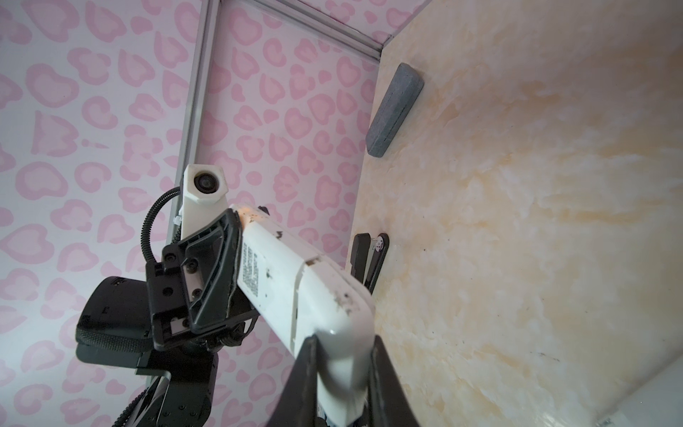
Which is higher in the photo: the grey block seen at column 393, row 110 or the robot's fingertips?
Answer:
the grey block seen at column 393, row 110
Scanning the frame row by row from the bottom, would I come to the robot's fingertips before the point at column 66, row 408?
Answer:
no
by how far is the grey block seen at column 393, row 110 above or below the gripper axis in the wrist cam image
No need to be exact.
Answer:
5 cm up
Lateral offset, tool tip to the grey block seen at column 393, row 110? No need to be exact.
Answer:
11 cm right
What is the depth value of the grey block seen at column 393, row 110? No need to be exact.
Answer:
45 cm
